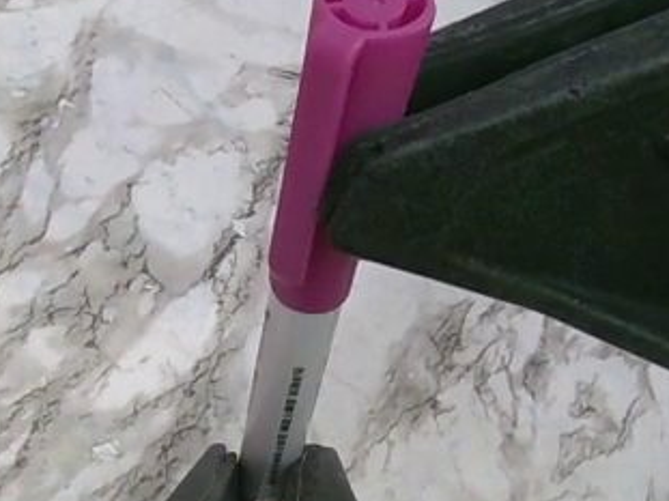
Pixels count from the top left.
depth excess of the spot at (231, 216) over the spot at (551, 293):
11.3 in.
larger camera distance the spot at (312, 125) or the spot at (618, 353):
The spot at (618, 353).
closer one (the spot at (592, 360), the spot at (422, 398)):
The spot at (422, 398).
the spot at (551, 293) to the spot at (312, 125) straight line:
1.3 in.
